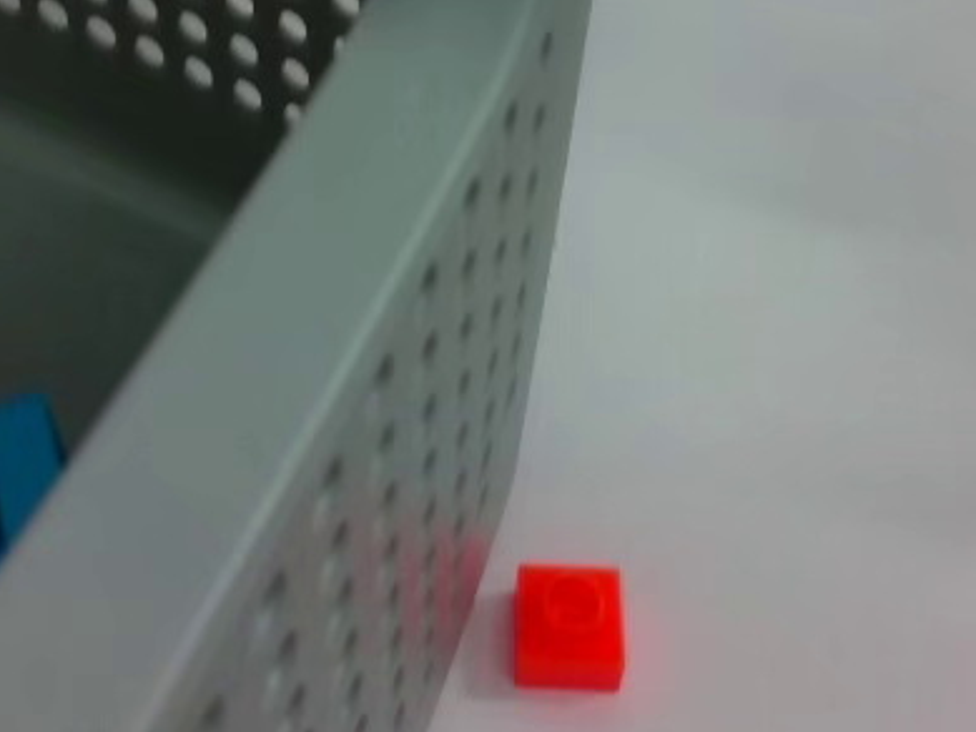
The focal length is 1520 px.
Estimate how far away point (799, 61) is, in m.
0.314
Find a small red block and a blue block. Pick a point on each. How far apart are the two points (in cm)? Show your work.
Small red block: at (570, 607), depth ≈ 23.0 cm
Blue block: at (6, 480), depth ≈ 23.3 cm
Difference across the image ≈ 8.7 cm
Depth difference = 23.3 − 23.0 = 0.3 cm
Straight-line distance = √(difference across the image² + depth difference²) = √(8.7² + 0.3²) = 8.7 cm
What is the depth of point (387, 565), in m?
0.150
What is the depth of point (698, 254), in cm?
28.4
